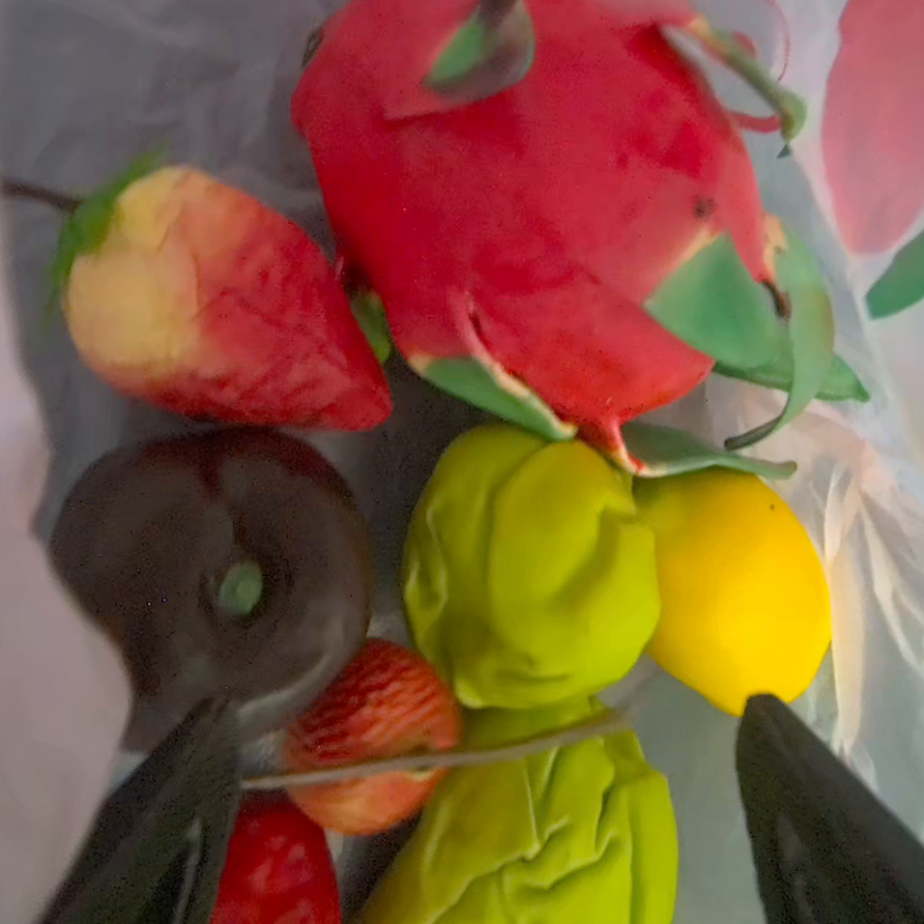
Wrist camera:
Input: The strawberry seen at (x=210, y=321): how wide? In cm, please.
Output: 3.9 centimetres.
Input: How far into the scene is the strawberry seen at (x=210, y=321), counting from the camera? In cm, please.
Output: 11.6 centimetres.
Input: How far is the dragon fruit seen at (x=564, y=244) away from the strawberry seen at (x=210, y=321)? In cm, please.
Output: 6.6 centimetres.
